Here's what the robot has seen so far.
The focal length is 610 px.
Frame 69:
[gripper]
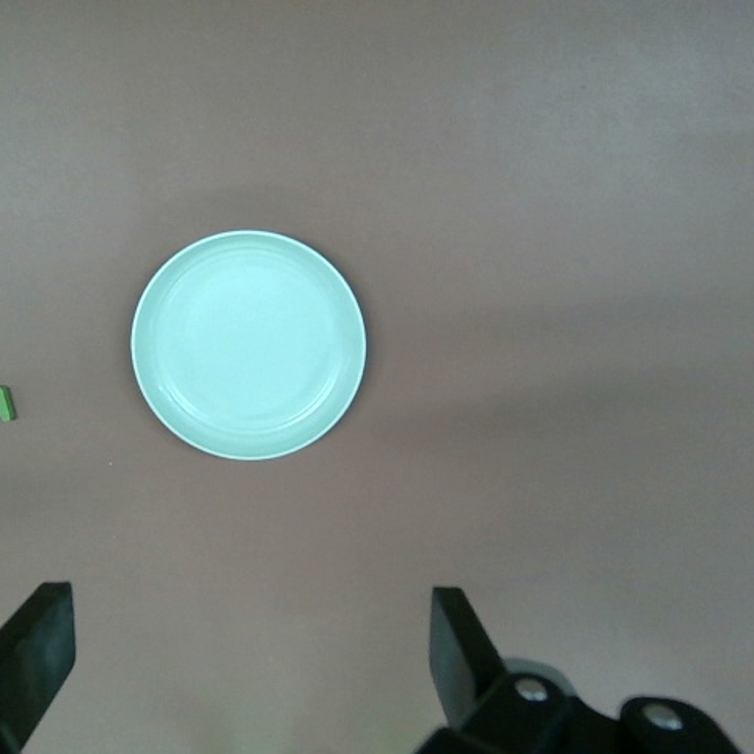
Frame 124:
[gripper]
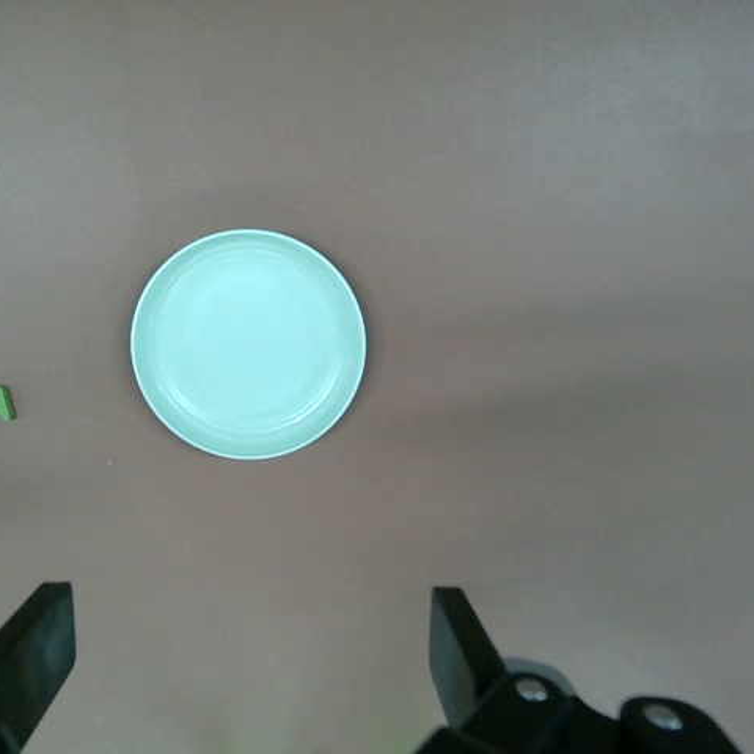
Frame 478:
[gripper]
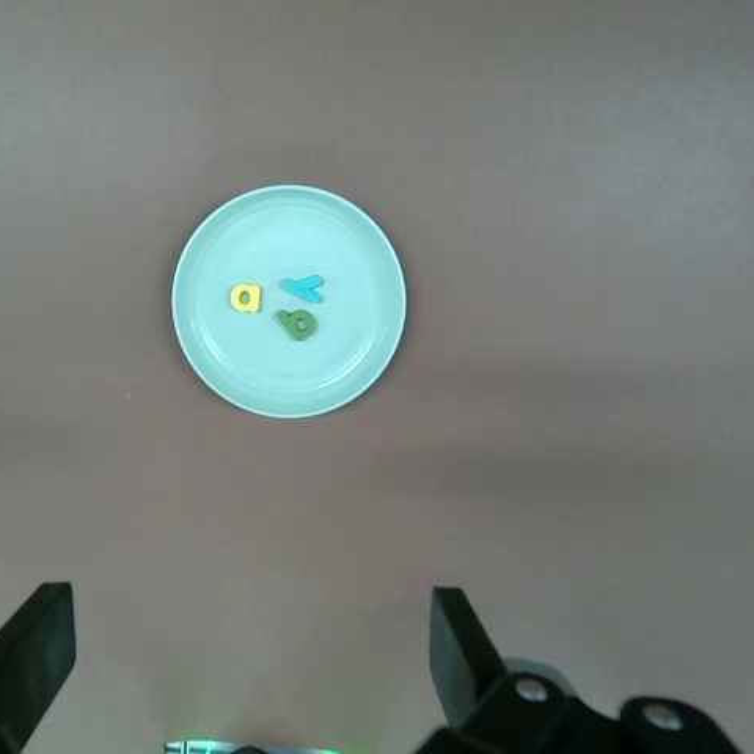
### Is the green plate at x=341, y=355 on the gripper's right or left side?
right

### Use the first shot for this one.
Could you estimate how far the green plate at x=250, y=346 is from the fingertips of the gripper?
about 38.4 cm

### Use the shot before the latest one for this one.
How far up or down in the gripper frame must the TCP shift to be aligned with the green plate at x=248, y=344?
4.7 cm up

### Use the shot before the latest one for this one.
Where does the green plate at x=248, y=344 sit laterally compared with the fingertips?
2.8 cm to the left

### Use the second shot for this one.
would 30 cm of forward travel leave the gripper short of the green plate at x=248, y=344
yes

